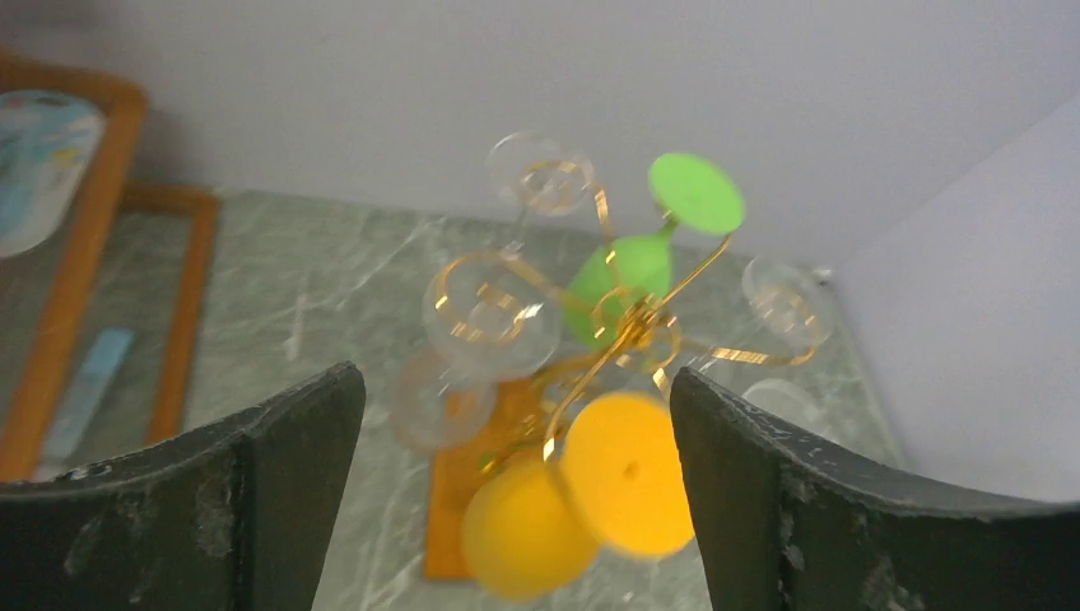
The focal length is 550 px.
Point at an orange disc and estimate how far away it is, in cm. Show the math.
Position in the image: (620, 465)
Opposite edges: (605, 395), (639, 555)
Span in the image = √((639 - 605)² + (555 - 395)²) = 164 px
True span ≈ 7.1 cm
Depth = focal length · true span / span in the image = 550 · 7.1 / 164 = 23.8 cm
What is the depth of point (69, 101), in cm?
45.9
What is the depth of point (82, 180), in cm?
43.0
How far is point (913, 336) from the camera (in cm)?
84.1
